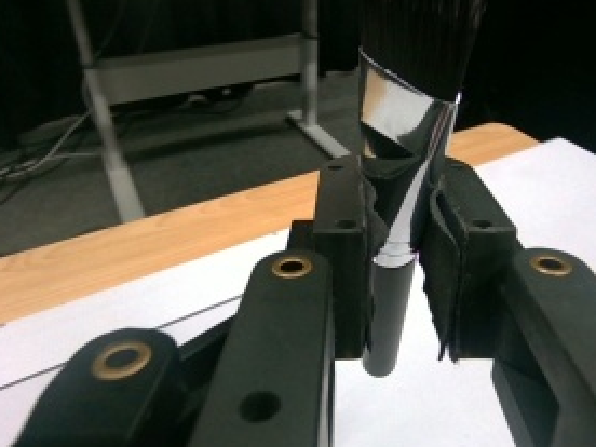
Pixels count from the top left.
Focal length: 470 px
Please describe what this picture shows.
A black robotic gripper holds a brush with dark bristles, a shiny metal ferrule and a dark handle above a white-covered wooden surface, with a grey metal frame and cables on the floor behind.
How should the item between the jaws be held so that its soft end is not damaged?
It should be gripped gently by its handle or metal collar, keeping the bristles free of contact.
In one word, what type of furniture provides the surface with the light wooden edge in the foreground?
Table
Tell me the distance from the viewpoint to the point at 549,9. Give it in mm. No need to be exact.
Approximately 1022 mm.
